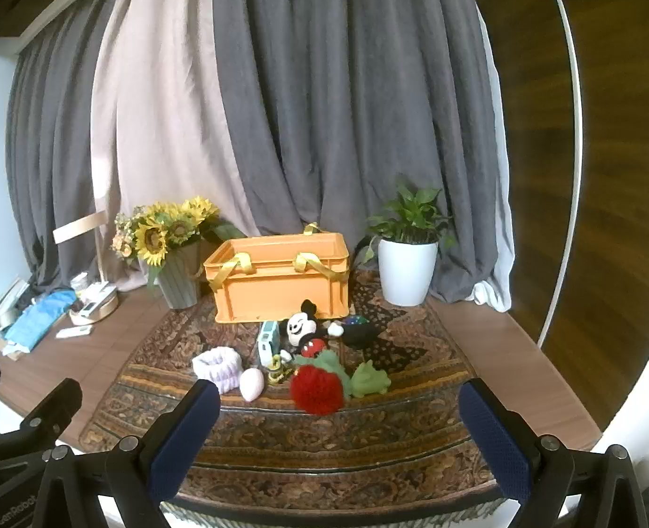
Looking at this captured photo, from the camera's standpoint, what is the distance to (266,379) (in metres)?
0.44

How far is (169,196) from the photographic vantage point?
2.404 feet

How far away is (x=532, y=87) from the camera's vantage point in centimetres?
41.2

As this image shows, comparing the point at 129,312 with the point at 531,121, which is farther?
the point at 129,312

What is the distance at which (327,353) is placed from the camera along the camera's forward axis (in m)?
0.38

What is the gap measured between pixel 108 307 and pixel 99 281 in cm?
17.1

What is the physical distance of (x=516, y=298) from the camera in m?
0.56

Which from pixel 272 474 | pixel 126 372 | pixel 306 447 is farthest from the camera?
pixel 126 372

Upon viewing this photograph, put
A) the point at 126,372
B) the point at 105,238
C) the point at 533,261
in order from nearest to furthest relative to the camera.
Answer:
the point at 126,372 → the point at 533,261 → the point at 105,238

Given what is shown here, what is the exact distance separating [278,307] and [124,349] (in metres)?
0.37

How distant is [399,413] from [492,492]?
17.8 cm

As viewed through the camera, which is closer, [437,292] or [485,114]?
[485,114]

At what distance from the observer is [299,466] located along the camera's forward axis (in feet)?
0.94

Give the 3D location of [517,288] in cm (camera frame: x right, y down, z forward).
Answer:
(44.3, 4.5, 55.9)

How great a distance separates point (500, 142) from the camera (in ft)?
1.81

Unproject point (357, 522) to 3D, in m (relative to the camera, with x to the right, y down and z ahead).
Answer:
(0.031, 0.266, 0.212)

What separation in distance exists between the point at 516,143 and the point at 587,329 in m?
0.43

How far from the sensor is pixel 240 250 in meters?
0.72

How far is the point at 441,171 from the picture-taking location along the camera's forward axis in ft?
2.03

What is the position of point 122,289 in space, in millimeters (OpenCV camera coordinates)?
(-688, 65, 809)

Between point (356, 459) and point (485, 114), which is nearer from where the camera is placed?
point (356, 459)

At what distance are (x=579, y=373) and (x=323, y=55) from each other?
89.5 cm

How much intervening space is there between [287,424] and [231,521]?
0.16 metres
